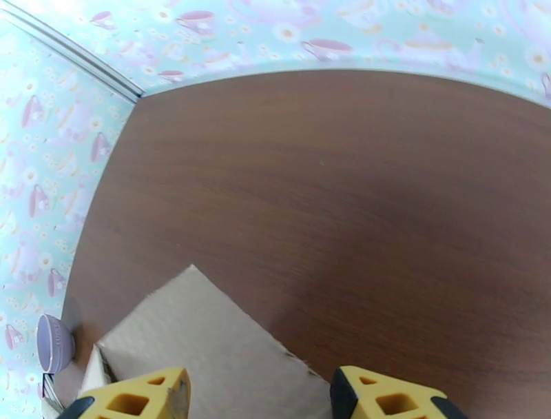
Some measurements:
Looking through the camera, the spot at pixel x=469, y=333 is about 16.9 centimetres away.
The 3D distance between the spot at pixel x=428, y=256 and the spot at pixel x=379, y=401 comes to 16.9 centimetres.
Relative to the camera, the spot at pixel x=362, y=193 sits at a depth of 24.5 centimetres.
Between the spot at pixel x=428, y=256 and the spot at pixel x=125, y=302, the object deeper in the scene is the spot at pixel x=125, y=302.
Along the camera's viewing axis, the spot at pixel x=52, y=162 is 46.4 centimetres out.
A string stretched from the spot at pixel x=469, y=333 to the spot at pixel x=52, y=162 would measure 70.6 centimetres.
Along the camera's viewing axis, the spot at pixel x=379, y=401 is 6.8 centimetres out.
